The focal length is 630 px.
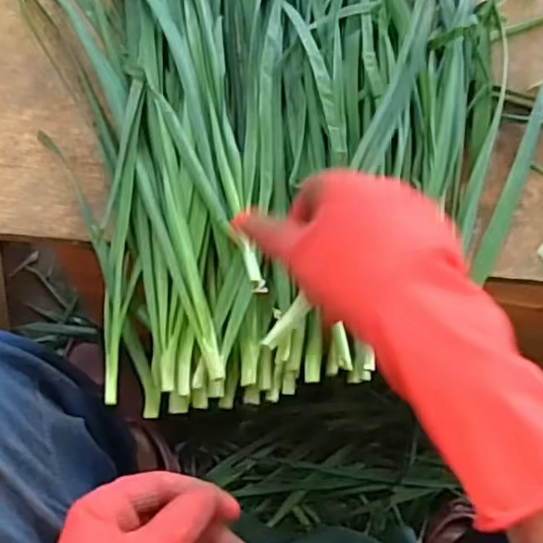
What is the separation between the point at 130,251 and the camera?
0.400 metres

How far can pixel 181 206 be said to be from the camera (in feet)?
1.311

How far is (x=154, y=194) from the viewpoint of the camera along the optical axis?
1.312 ft

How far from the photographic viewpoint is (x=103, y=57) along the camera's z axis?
1.512ft

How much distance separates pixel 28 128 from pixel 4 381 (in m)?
0.198

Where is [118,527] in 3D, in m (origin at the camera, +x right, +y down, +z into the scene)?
(-0.074, 0.123, 0.307)

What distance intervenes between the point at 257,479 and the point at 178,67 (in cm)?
44.9

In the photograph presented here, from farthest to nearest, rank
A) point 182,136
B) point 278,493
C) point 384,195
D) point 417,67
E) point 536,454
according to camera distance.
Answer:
point 278,493 → point 417,67 → point 182,136 → point 384,195 → point 536,454

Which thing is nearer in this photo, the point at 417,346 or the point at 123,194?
the point at 417,346

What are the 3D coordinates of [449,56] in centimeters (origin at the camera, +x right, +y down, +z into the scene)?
(14.0, -17.1, 50.5)

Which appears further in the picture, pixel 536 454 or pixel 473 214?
pixel 473 214

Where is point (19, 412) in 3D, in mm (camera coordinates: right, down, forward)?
(-144, 81, 357)

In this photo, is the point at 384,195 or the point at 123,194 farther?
the point at 123,194

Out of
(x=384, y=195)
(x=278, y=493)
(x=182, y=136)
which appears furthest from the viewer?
(x=278, y=493)

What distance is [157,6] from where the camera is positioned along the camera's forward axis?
47.0 cm

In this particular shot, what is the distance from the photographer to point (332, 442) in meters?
0.705

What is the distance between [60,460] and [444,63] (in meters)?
0.401

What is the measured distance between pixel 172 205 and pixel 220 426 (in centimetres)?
38.7

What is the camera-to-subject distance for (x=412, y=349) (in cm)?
26.4

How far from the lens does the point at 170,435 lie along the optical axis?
0.720m

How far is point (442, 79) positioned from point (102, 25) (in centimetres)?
26.9

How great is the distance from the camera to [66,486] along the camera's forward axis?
37.0cm

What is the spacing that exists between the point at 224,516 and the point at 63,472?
0.348 ft
